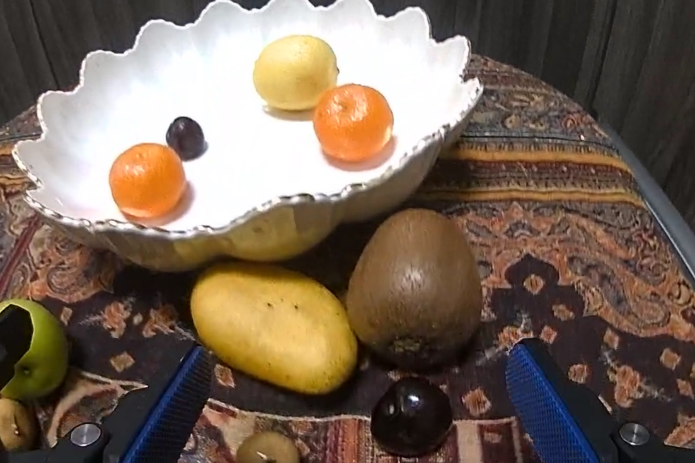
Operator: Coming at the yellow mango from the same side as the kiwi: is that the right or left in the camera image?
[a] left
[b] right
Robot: b
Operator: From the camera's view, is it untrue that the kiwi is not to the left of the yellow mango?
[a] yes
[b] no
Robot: b
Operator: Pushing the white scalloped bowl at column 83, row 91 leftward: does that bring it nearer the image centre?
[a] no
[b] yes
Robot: a
